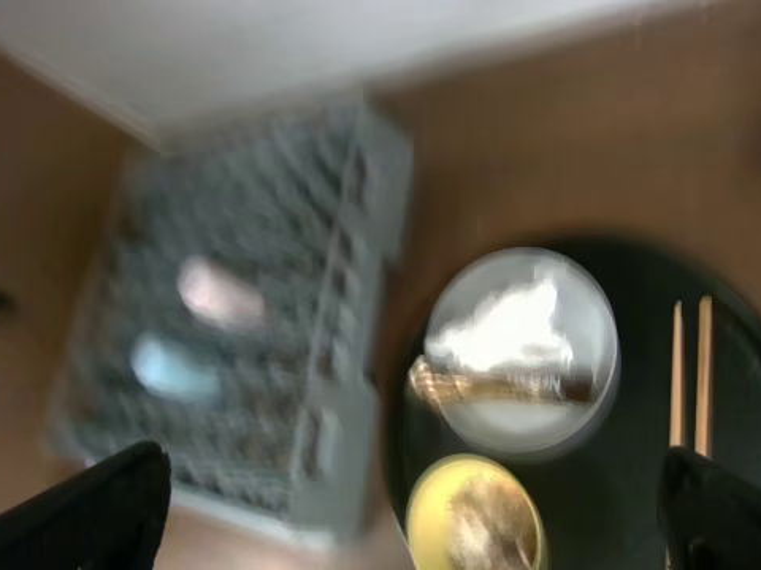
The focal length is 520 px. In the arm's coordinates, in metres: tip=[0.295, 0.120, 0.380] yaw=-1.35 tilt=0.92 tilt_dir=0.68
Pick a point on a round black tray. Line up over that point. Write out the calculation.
Round black tray: pixel (592, 490)
Going straight down, the gripper lands at: (656, 478)
Offset right in the image ~ -0.051 m
Offset up in the image ~ -0.009 m
Image right, in the arm's axes = (cos(yaw), sin(yaw)) = (cos(-1.35), sin(-1.35)) = (0.219, -0.976)
Image up, in the arm's axes = (-sin(yaw), cos(yaw)) = (0.976, 0.219)
Move = offset right * image right + offset up * image up = -0.051 * (0.219, -0.976) + (-0.009) * (0.976, 0.219) = (-0.020, 0.048) m
Target = tip + move = (0.295, 0.120) + (-0.020, 0.048) = (0.275, 0.168) m
Length of the move = sqrt((-0.020)**2 + 0.048**2) = 0.052 m
Lined up to begin with (within 0.02 m)? 0.052 >= 0.02, so no
